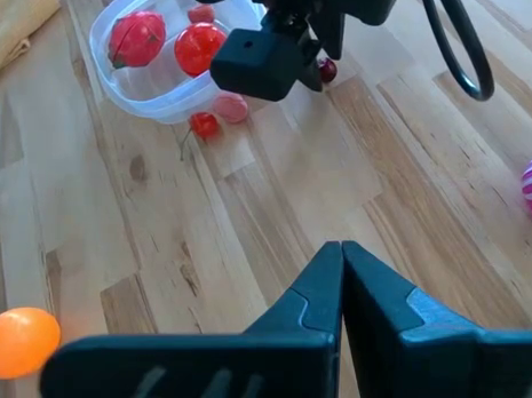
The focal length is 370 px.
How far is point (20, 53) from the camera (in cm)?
48.6
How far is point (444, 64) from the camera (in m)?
0.35
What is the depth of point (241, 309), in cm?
29.9
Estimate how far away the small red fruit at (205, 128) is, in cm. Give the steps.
Real size ≈ 2.8 cm
Opposite edges: (198, 112), (210, 138)
Size in pixels = √((210 - 198)² + (138 - 112)²) = 29 px
Depth = focal length · real size / size in pixels = 370 · 2.8 / 29 = 35.7 cm
